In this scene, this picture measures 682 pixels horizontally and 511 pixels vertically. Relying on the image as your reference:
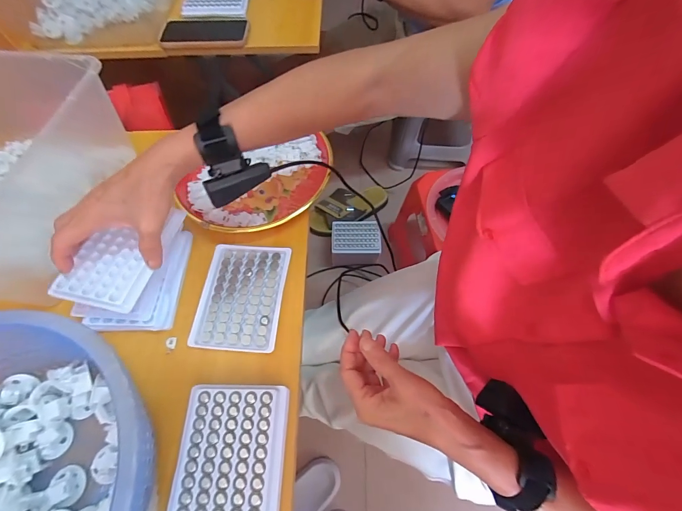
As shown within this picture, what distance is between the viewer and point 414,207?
0.965m

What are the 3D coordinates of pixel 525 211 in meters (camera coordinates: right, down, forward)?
(0.136, -0.033, 0.246)

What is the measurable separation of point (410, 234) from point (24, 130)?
848 millimetres

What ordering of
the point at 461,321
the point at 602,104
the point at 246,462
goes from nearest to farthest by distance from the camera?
the point at 602,104, the point at 246,462, the point at 461,321

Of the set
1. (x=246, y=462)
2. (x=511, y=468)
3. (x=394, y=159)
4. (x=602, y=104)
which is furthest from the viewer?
(x=394, y=159)

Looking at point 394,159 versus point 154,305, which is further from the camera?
point 394,159

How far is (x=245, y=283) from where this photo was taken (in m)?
0.402

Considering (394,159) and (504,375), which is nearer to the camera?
(504,375)

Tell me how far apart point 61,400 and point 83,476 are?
75 millimetres

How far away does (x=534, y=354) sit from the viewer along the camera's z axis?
287 mm

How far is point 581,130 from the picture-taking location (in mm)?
199

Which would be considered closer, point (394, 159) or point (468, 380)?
point (468, 380)

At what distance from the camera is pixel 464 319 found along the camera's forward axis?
1.177 feet

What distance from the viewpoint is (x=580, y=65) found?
0.619 ft

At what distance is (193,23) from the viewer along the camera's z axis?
65.4 cm

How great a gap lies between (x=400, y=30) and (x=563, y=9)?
804 millimetres

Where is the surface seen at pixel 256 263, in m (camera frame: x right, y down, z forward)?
(-0.105, 0.010, 0.414)

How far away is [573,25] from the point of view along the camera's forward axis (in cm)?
18.0

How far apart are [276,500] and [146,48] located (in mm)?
767

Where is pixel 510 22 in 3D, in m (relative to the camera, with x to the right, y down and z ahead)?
(0.099, -0.136, 0.194)

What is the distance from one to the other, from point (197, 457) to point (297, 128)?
12.73 inches

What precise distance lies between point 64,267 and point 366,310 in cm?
37.9

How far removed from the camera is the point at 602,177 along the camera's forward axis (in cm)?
19.6
